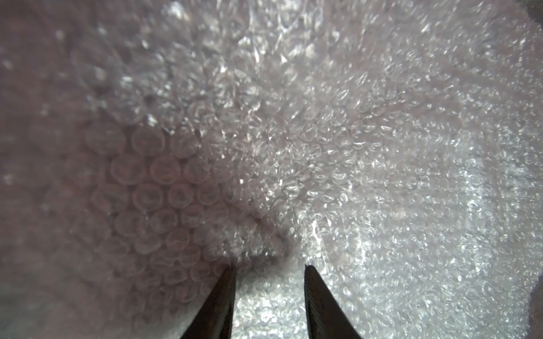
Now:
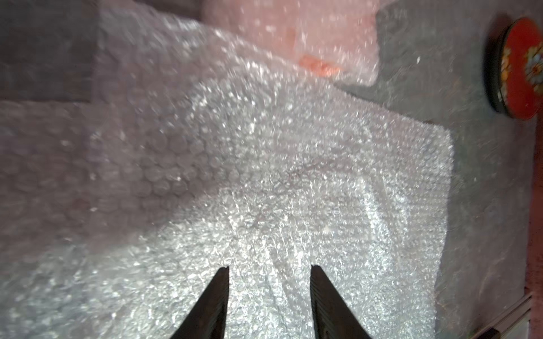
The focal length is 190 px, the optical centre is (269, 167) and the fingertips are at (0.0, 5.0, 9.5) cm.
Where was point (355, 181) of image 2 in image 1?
[460, 137]
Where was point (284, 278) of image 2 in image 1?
[341, 278]
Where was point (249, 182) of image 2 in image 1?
[297, 122]
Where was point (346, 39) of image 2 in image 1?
out of view
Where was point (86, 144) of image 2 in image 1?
out of view
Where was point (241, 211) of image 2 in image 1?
[280, 172]
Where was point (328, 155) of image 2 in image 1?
[424, 89]
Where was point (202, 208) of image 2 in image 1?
[216, 161]
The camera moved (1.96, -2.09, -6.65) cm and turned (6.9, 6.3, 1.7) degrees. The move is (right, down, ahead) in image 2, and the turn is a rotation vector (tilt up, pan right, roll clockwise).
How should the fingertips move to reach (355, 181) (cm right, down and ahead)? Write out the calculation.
In image 1: (460, 137)
Lens distortion: small
Corrected for the turn = (460, 137) rotated by (-6.9, -6.3, -1.7) degrees = (420, 157)
Shift in x = 420 - 355 = 65 px
Pixels from centre = 420 - 269 = 151 px
Depth = (focal length × move right - pixels from centre × move ahead) / shift = (190 × 1.96 - 151 × (-6.65)) / 65 = (372.4 - (-1004.15)) / 65 = 1376.55 / 65 = 21.2 cm
Right of the camera = (x - centre x) × depth / focal length = (355 - 269) × 21.2 / 190 = 9.6 cm
Down from the camera = (y - centre y) × depth / focal length = (181 - 167) × 21.2 / 190 = 1.6 cm
From the fingertips = (right, down, depth) - fingertips = (9.6, 1.6, 21.2) - (0.0, 5.0, 9.5) = (9.6, -3.4, 11.7) cm
Between the fingers? no
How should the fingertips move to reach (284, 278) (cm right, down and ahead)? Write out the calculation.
In image 1: (341, 278)
Lens distortion: small
Corrected for the turn = (341, 278) rotated by (-6.9, -6.3, -1.7) degrees = (326, 304)
Shift in x = 326 - 284 = 42 px
Pixels from centre = 326 - 269 = 57 px
Depth = (focal length × move right - pixels from centre × move ahead) / shift = (190 × 1.96 - 57 × (-6.65)) / 42 = (372.4 - (-379.05)) / 42 = 751.45 / 42 = 17.9 cm
Right of the camera ≈ 1.4 cm
Down from the camera ≈ 9.8 cm
From the fingertips = (right, down, depth) - fingertips = (1.4, 9.8, 17.9) - (0.0, 5.0, 9.5) = (1.4, 4.8, 8.4) cm
Between the fingers? no
